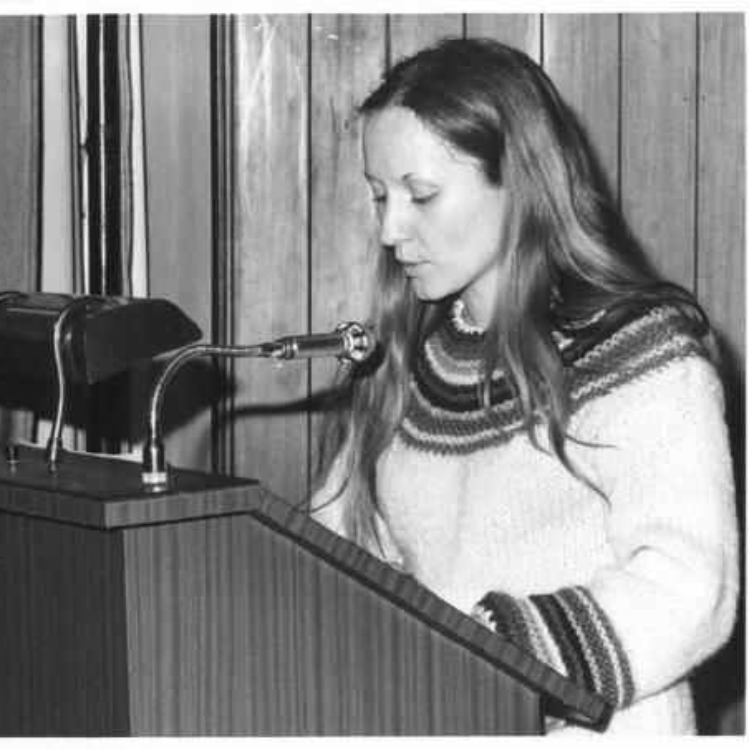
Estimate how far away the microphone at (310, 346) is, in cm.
217.5
